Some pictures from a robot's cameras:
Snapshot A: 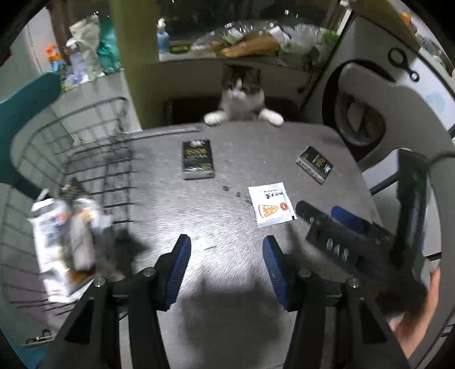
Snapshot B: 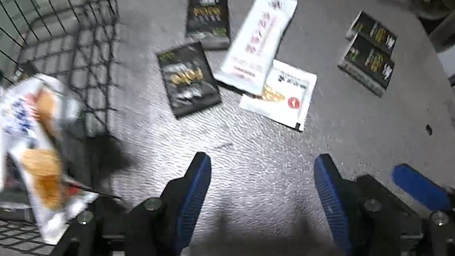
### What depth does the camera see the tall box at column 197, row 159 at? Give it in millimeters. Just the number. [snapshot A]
249

